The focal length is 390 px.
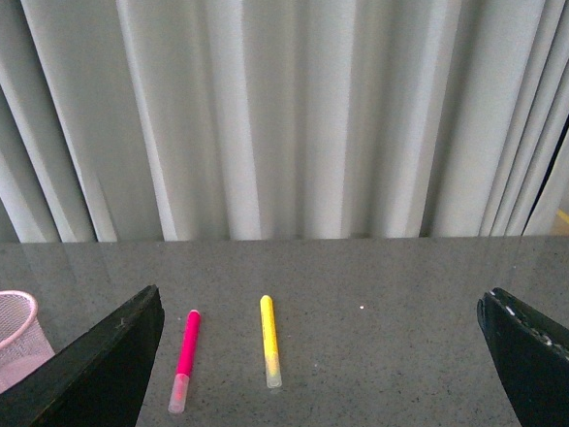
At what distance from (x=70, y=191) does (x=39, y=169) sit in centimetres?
5.7

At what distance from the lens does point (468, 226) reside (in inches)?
25.66

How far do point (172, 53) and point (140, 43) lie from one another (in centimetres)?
5.3

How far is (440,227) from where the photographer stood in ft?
2.23

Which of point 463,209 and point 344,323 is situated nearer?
point 344,323

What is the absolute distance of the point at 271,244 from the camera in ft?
2.14

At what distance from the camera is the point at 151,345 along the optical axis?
9.3 cm

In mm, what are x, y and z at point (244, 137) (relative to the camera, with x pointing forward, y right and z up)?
(572, -59, 113)

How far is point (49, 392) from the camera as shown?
0.06m

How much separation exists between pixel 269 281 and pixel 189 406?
21.2cm

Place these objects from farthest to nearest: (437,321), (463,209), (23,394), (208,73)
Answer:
(463,209)
(208,73)
(437,321)
(23,394)

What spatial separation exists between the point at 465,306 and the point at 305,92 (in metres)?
0.38

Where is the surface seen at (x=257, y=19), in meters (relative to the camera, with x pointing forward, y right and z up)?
(0.502, -0.036, 0.253)

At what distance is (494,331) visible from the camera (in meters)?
0.09

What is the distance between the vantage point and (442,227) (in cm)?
67.6

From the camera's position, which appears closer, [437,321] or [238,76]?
[437,321]

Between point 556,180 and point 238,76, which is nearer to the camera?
point 238,76

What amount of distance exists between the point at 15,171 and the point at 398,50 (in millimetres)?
602

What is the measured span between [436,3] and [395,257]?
35.7cm

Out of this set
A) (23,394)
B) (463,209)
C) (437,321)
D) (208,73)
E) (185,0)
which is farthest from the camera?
(463,209)

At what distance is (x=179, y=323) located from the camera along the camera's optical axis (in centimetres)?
49.3

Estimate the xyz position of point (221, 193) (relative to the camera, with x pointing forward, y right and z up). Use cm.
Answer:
(68.7, -11.2, 3.5)

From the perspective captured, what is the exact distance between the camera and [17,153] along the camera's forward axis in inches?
22.85
